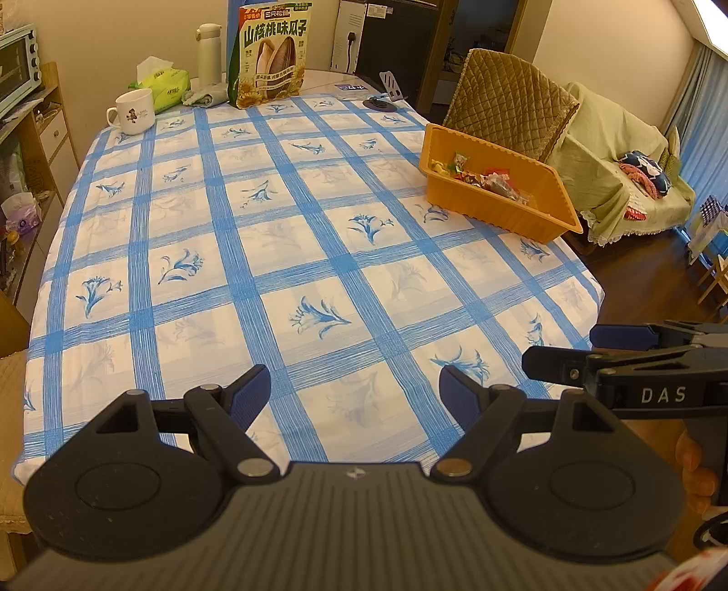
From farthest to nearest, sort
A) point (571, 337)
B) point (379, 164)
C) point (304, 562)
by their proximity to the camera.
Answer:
point (379, 164), point (571, 337), point (304, 562)

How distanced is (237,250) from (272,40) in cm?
52.5

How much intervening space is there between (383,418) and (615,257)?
97.71 inches

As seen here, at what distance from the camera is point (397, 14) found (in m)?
0.917

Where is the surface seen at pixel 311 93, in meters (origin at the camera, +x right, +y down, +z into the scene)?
(-0.110, -0.494, 0.760)

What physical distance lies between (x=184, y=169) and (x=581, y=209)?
2.055m

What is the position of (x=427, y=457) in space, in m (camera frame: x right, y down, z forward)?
(0.062, 0.146, 0.261)

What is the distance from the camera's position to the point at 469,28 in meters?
3.027

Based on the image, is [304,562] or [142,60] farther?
[142,60]

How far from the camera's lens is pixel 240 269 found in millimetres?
362

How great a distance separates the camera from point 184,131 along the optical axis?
564 millimetres

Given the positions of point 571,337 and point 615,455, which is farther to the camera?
point 571,337

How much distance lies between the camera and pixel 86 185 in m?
0.428

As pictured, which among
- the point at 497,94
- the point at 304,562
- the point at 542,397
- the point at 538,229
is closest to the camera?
the point at 304,562

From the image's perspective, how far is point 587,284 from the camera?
1.467ft

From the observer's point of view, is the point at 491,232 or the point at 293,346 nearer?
the point at 293,346

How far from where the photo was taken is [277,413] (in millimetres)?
268

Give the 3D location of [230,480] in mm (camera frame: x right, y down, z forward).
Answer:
(-25, 39, 57)

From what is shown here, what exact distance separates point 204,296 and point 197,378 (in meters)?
0.094

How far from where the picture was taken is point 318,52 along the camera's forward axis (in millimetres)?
1214

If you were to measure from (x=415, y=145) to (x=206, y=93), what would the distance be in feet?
1.580

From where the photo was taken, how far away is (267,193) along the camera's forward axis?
0.458m

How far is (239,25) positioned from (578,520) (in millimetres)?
761
